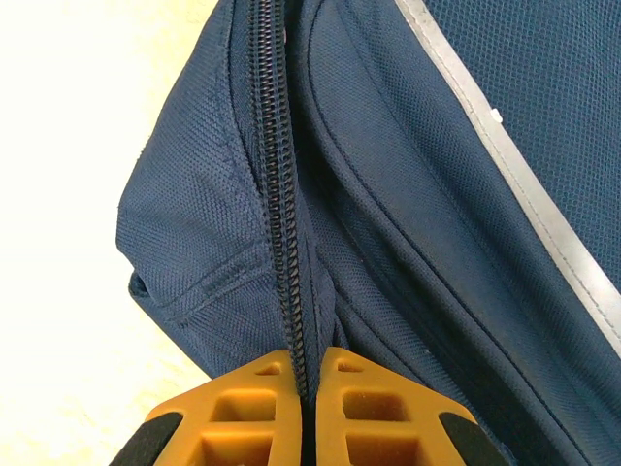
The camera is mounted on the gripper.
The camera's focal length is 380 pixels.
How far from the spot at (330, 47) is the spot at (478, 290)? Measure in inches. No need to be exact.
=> About 3 inches, straight-line.
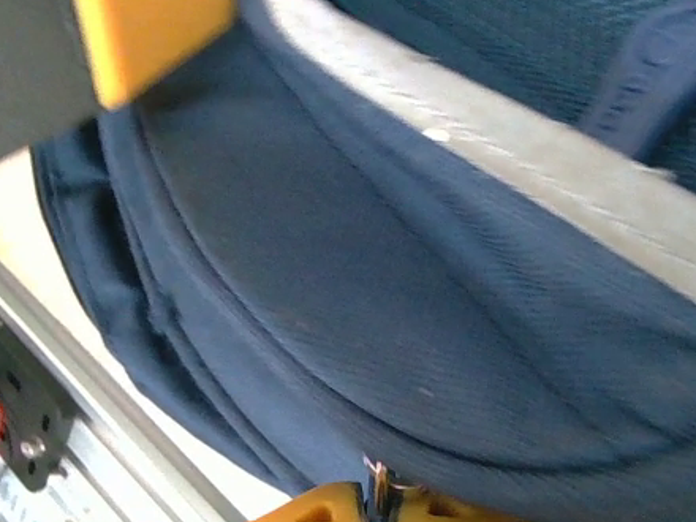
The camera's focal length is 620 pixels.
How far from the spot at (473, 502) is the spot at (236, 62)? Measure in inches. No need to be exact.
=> About 4 inches, straight-line.
